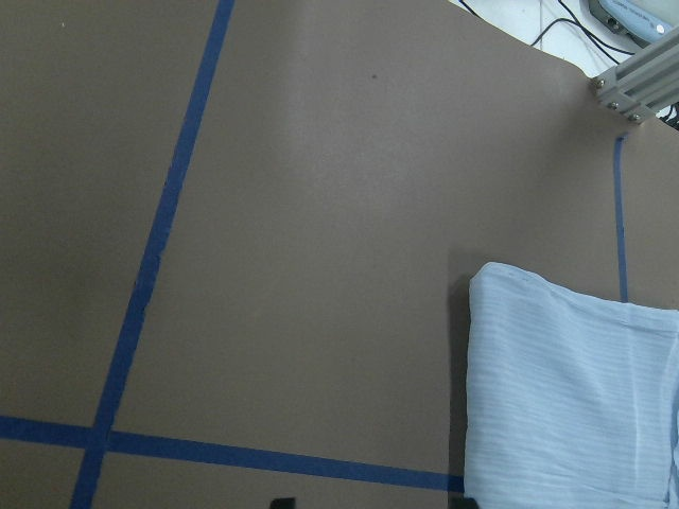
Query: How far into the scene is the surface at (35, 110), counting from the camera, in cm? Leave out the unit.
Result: 27.2
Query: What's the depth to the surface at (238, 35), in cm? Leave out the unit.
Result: 34.2
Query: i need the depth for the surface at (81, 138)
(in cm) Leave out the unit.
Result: 27.9
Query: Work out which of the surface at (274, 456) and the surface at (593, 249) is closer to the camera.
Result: surface at (274, 456)
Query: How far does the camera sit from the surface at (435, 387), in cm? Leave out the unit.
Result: 33.6
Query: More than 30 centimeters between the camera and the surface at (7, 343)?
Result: No.
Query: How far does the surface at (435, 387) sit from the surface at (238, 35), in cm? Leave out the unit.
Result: 27.8
